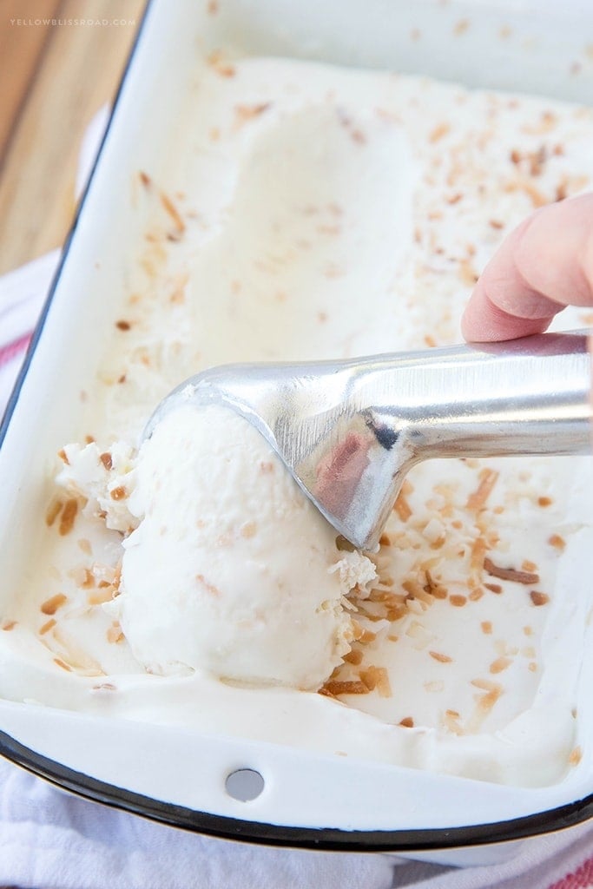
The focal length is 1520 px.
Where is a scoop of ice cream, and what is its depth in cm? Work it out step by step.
Location: (231, 560)
Opposite edges: (161, 421), (300, 688)
Span in the image = sqrt((300 - 161)^2 + (688 - 421)^2) = 301 px
Actual span ≈ 5.9 cm
Distance from the camera = focal length * actual span / span in the image = 1520 * 5.9 / 301 = 29.8 cm
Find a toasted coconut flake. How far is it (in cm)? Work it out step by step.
Location: (510, 573)
Opposite edges: (484, 565), (539, 582)
Span in the image = sqrt((539 - 484)^2 + (582 - 565)^2) = 58 px
Actual span ≈ 1.2 cm
Distance from the camera = focal length * actual span / span in the image = 1520 * 1.2 / 58 = 31.4 cm
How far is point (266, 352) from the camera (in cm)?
37.1
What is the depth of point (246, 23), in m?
0.420
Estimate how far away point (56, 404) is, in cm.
32.7
